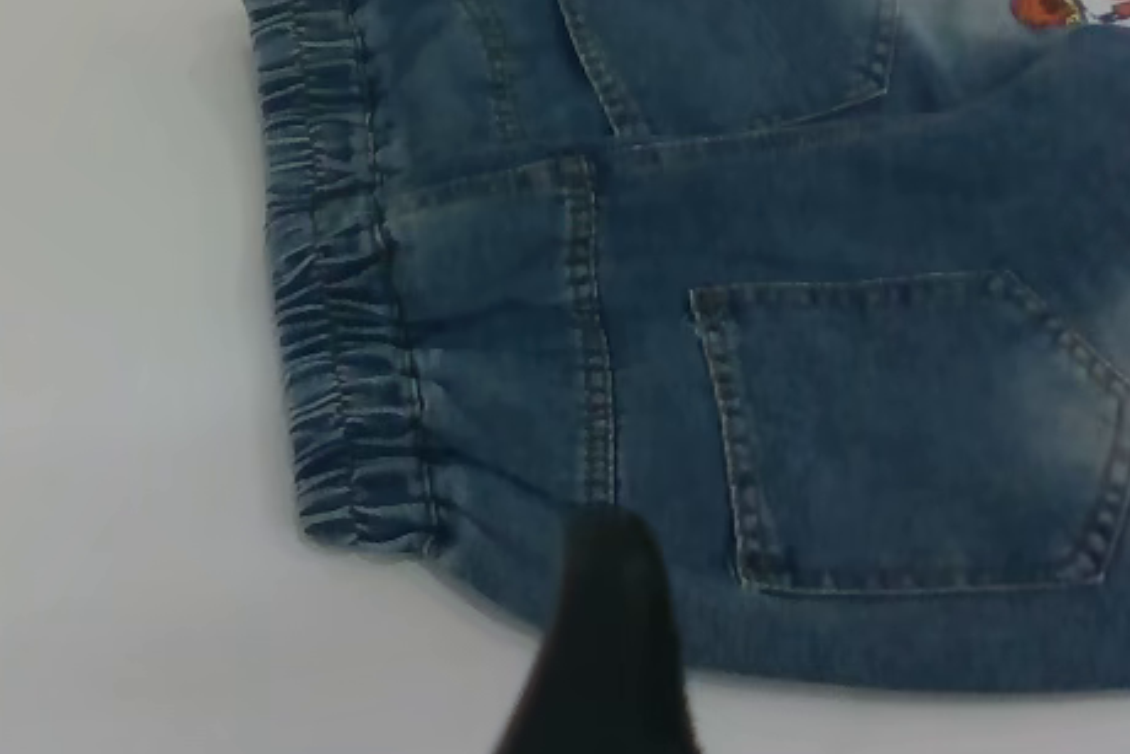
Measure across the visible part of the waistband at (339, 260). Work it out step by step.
Real span ≈ 4.1 cm
Opposite edges: (271, 269), (388, 254)
Apparent span = √((388 - 271)² + (269 - 254)²) = 118 px
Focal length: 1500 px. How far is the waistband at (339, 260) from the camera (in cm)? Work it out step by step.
Distance = focal length · real span / apparent span = 1500 · 4.1 / 118 = 52.1 cm
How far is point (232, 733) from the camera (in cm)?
44.2
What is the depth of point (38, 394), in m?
0.509
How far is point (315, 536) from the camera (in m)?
0.469
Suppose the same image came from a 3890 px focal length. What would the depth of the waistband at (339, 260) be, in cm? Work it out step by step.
Distance = focal length · real span / apparent span = 3890 · 4.1 / 118 = 135.2 cm
